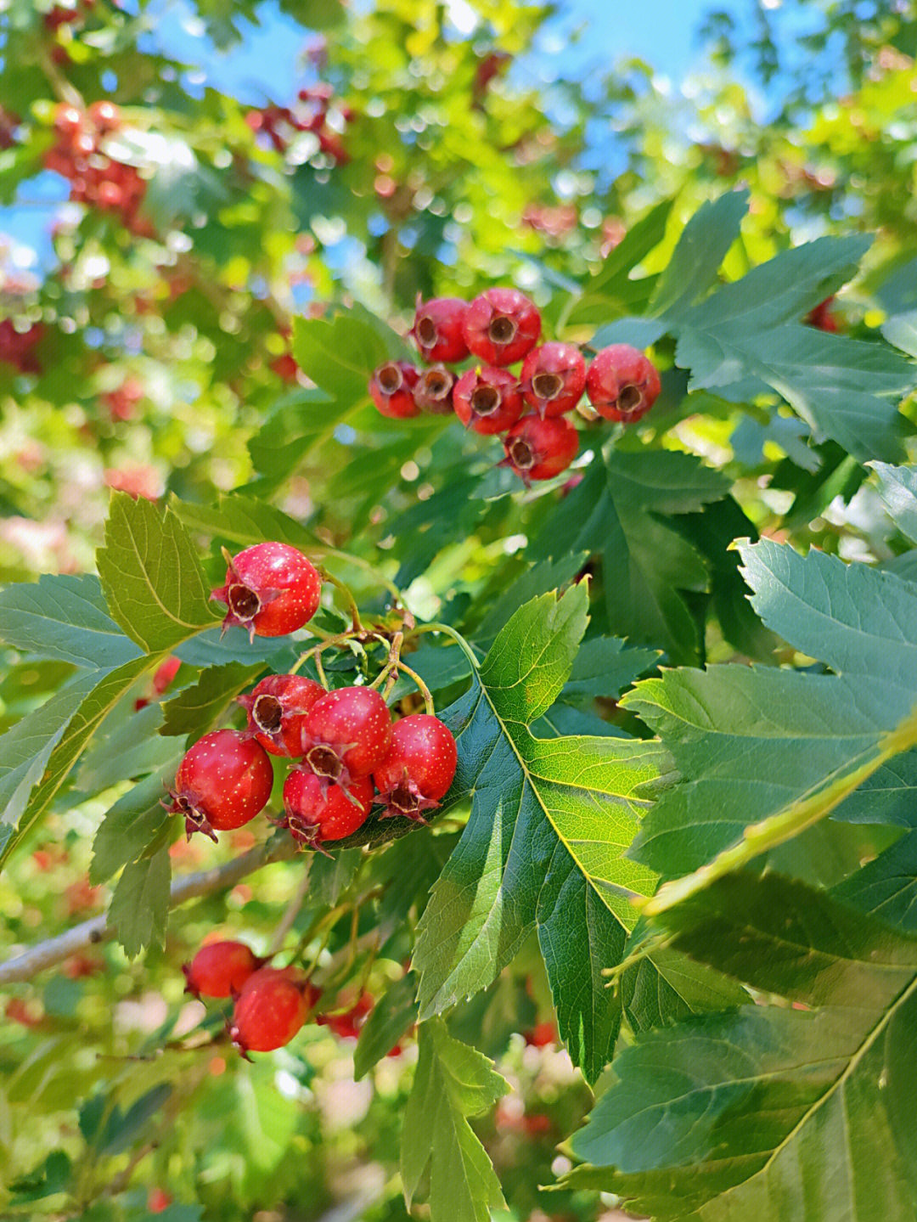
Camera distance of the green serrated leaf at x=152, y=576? approx. 150 millimetres
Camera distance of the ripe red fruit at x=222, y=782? approx. 149 millimetres
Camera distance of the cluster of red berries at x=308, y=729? approx. 143 millimetres
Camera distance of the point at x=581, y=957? approx. 139 millimetres
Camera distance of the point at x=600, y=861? approx. 141 millimetres
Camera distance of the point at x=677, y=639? approx. 204 millimetres
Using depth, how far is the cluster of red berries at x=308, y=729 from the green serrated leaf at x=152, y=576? approx. 31 millimetres
